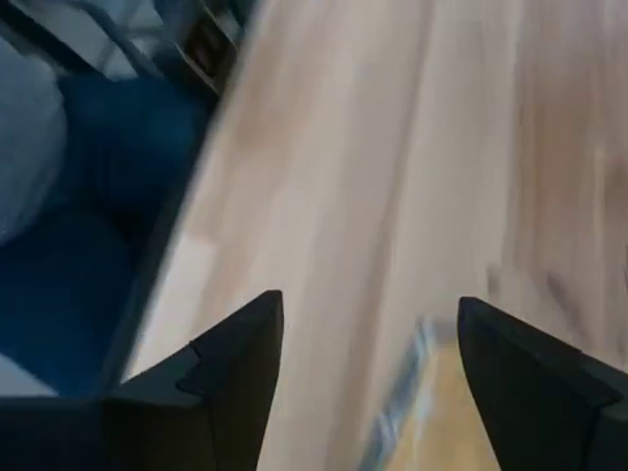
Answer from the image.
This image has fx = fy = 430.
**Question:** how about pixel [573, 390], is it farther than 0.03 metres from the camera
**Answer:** yes

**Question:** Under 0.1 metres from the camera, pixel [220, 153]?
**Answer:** no

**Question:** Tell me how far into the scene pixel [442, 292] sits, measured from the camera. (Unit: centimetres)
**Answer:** roughly 18.2 centimetres

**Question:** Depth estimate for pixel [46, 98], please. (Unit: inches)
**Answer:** roughly 27.3 inches

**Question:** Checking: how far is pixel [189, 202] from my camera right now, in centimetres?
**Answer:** roughly 27.3 centimetres

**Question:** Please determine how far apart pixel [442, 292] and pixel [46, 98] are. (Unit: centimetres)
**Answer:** roughly 74.5 centimetres

